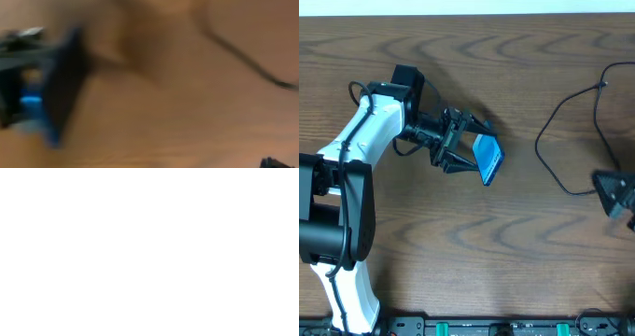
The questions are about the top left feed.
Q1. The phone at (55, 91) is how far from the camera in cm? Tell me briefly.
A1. Around 30.5cm.

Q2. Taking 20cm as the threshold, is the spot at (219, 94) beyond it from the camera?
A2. yes

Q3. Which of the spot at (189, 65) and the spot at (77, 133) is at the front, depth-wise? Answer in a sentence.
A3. The spot at (189, 65) is nearer the lens.

